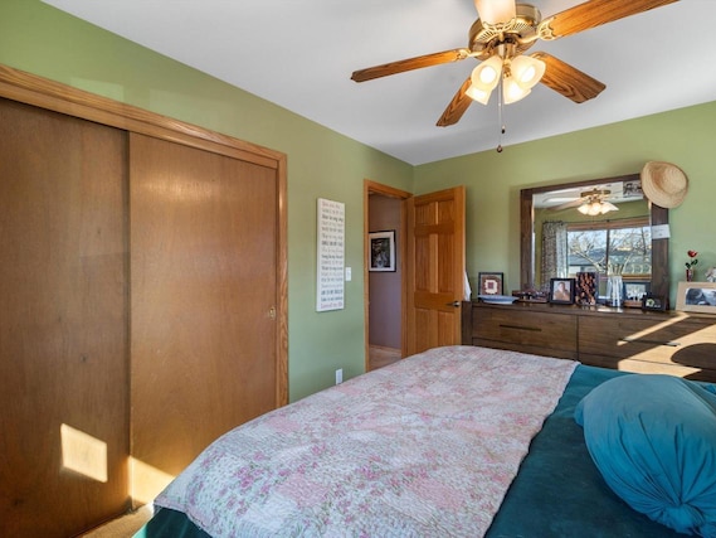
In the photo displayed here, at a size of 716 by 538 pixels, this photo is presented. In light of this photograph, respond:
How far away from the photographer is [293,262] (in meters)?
2.60

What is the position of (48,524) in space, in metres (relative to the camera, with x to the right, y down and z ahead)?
(-1.42, 1.17, 1.58)

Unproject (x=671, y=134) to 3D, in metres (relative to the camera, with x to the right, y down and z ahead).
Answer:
(2.37, -1.02, 2.56)

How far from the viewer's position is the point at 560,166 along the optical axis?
304 centimetres

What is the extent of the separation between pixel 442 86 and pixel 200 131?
1.54m

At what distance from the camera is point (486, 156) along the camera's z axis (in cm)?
344

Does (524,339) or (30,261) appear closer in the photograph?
(30,261)

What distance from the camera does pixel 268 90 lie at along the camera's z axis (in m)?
2.28

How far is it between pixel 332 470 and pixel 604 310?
8.18ft

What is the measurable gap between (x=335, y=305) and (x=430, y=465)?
6.89 ft

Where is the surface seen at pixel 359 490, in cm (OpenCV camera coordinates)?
(0, 50, 77)

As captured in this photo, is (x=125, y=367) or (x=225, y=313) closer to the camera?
(x=125, y=367)

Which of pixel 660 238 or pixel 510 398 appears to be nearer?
pixel 510 398

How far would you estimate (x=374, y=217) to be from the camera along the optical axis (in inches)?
199

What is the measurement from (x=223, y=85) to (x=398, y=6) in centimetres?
121

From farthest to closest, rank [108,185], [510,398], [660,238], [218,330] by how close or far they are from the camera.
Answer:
[660,238] > [218,330] > [108,185] > [510,398]

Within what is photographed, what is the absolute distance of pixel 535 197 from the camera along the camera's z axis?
10.3 ft

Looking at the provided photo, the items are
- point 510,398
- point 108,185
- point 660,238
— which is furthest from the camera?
point 660,238

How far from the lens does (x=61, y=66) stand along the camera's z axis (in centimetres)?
157

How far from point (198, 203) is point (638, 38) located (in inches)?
101

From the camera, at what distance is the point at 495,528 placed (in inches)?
27.0

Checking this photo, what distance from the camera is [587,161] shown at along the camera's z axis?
2.92 metres

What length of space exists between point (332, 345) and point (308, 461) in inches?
80.6
